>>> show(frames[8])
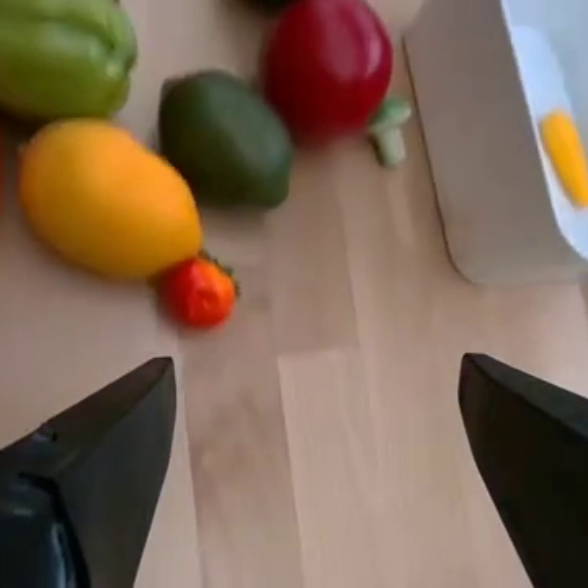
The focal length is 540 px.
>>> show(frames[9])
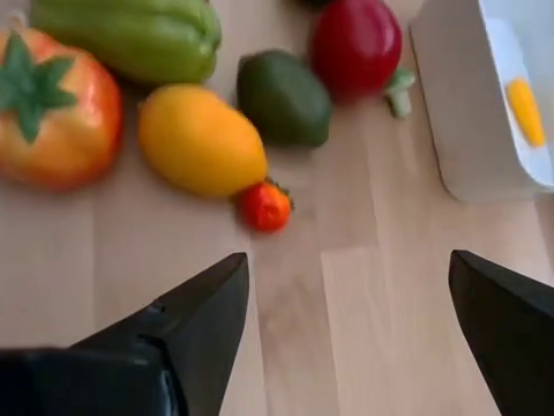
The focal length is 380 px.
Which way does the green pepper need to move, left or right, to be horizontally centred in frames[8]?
Right.
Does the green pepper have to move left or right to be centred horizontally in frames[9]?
Right.
